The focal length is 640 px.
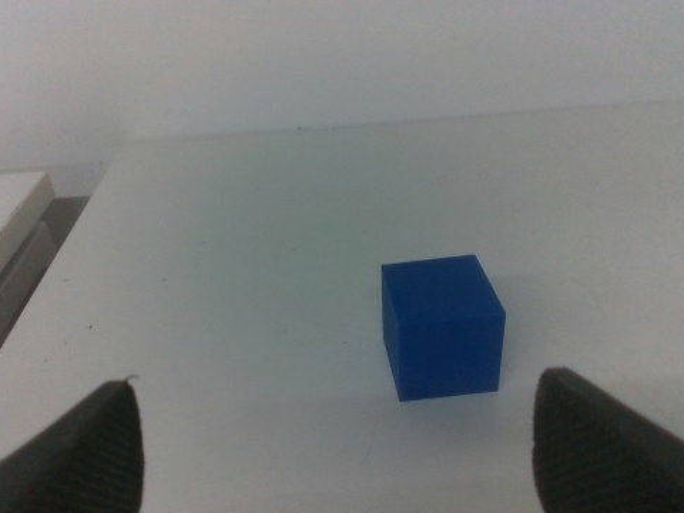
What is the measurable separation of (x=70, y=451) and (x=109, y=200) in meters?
0.46

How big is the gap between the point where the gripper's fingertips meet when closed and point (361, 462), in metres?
0.19

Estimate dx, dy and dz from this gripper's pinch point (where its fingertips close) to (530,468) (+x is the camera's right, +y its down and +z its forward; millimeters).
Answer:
(83, 62, 168)

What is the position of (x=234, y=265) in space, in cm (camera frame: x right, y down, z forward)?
(-7.2, 0.6, 43.1)

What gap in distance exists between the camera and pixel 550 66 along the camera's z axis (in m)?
0.59

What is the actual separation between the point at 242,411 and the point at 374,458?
0.07 meters

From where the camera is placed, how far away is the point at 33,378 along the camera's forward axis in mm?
352

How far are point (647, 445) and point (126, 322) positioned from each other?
34.5cm

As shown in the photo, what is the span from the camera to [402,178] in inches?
20.44

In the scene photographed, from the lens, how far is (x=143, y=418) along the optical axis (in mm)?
323

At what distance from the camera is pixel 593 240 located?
431mm

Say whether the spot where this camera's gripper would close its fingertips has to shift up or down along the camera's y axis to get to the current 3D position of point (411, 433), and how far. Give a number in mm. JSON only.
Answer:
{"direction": "down", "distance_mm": 52}

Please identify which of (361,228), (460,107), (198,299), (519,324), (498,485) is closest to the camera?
(498,485)

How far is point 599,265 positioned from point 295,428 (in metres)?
0.22

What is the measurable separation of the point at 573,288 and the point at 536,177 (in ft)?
0.46

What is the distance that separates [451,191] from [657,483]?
1.395ft

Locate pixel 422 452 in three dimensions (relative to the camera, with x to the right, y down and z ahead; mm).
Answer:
(37, 90, 297)

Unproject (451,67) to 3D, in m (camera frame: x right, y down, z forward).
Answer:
(0.098, -0.171, 0.589)

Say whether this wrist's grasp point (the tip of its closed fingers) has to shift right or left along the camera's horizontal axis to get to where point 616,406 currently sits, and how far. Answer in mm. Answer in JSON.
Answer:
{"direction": "right", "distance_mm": 43}

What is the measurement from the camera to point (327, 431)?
310mm

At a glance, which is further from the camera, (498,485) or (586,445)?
(498,485)

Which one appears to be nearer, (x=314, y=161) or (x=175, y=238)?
(x=175, y=238)

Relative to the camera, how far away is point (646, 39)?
1.911ft

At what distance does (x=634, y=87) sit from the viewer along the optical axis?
606mm

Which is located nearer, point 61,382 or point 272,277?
point 61,382

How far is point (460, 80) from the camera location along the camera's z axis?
59.6 centimetres

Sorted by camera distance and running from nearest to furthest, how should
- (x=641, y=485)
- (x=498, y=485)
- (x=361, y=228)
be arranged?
(x=641, y=485) → (x=498, y=485) → (x=361, y=228)
